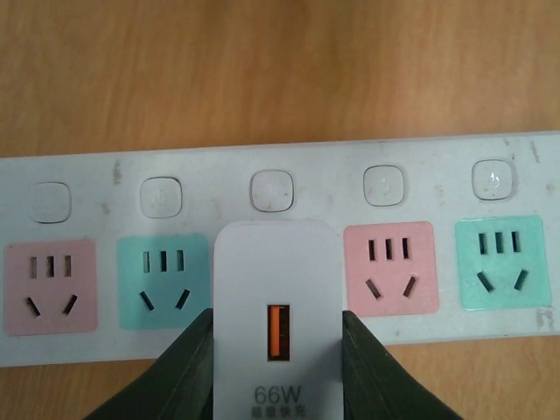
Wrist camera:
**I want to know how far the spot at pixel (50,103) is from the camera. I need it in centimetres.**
15.8 cm

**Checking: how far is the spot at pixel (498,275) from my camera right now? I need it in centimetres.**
12.6 cm

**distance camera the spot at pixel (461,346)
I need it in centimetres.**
15.5 cm

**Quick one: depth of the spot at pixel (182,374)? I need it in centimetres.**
6.3 cm

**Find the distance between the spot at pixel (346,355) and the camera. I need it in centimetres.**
7.6 cm

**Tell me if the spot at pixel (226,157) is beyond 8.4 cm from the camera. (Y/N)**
Y

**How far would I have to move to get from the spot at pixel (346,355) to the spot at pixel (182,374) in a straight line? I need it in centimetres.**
3.6 cm

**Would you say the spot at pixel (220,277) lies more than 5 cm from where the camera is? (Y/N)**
Y

